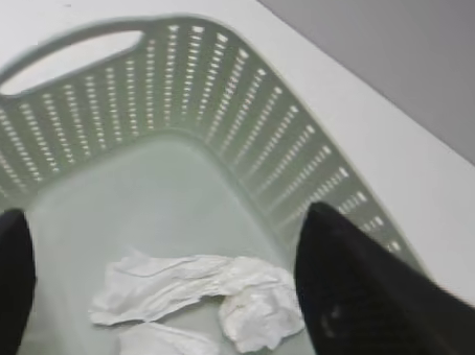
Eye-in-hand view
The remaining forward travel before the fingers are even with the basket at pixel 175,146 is 148 mm.
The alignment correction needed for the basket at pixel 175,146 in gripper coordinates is 6 mm to the right and 42 mm down.
